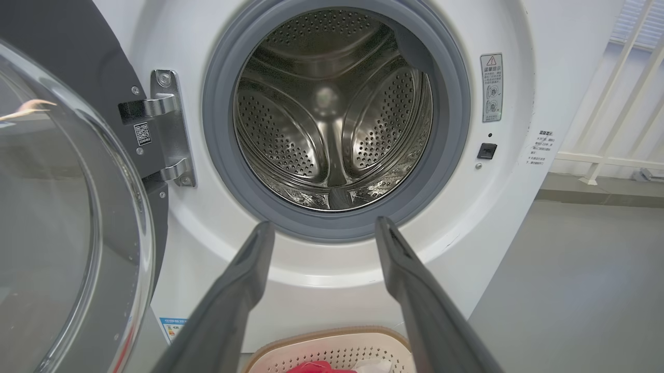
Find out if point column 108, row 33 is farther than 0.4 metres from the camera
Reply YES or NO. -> NO
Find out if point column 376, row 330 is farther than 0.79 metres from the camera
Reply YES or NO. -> NO
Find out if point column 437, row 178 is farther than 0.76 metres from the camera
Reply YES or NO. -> NO
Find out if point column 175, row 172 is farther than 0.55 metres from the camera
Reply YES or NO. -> NO
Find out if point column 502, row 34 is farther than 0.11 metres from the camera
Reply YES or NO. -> YES
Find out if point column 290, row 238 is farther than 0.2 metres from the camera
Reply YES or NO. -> YES
